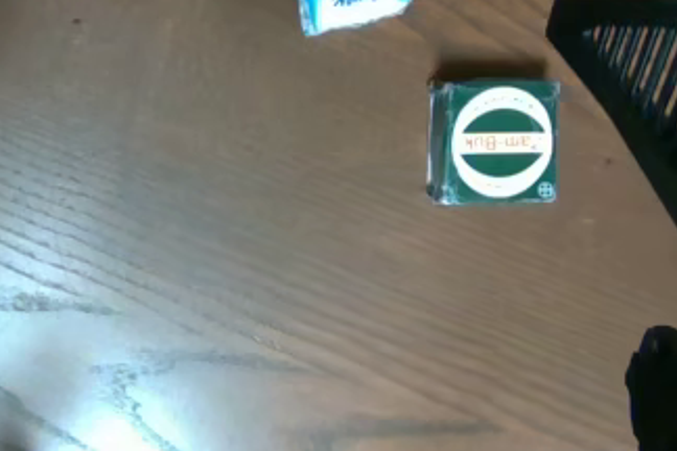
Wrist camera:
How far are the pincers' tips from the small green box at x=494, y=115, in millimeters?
About 270 mm.
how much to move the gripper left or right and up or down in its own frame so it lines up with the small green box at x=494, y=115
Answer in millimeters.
Right by 100 mm, then down by 73 mm.
